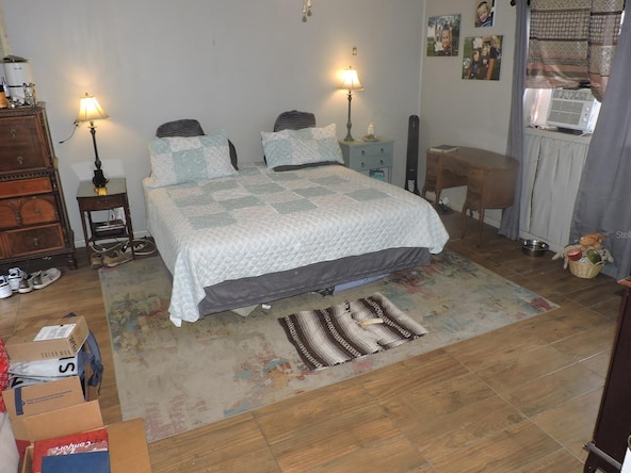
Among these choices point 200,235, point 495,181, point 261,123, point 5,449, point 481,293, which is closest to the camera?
point 5,449

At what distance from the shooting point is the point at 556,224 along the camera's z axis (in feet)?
13.3

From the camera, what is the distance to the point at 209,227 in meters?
3.00

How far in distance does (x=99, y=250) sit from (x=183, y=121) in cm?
141

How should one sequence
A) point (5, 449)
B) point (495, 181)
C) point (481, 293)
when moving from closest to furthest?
1. point (5, 449)
2. point (481, 293)
3. point (495, 181)

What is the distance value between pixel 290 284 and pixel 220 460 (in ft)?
4.23

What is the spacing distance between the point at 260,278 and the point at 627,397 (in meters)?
2.03

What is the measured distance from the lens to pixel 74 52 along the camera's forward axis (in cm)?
396

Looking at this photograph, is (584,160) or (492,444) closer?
(492,444)

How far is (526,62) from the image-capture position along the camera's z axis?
394cm

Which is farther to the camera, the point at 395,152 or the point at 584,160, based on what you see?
the point at 395,152

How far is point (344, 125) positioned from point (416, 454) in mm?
3824

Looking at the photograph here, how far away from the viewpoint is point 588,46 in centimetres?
342

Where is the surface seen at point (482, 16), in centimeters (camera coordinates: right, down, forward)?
(156, -206, 435)

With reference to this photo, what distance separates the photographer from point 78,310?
130 inches

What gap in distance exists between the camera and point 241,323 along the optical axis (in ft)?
10.2

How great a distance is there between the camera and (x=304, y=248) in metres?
3.05

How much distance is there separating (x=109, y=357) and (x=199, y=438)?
0.94m

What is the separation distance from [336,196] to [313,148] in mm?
1032

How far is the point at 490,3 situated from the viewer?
4240 mm

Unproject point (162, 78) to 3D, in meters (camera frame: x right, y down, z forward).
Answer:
(-1.41, -1.46, 4.29)

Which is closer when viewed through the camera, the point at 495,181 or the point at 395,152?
the point at 495,181

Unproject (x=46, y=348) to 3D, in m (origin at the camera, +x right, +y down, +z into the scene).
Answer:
(-1.24, 0.52, 2.15)
